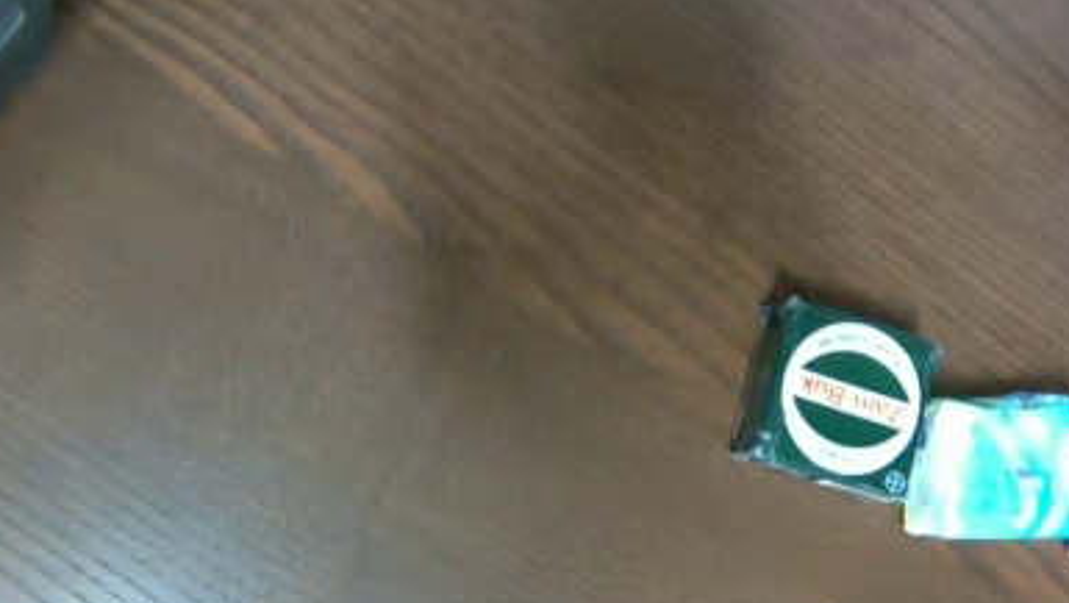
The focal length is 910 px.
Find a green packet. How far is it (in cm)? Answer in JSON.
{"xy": [837, 387], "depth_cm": 33.0}
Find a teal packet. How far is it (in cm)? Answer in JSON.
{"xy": [1009, 482], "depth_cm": 33.2}
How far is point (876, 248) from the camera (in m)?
0.366
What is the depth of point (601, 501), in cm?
34.0
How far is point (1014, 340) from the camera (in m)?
0.372
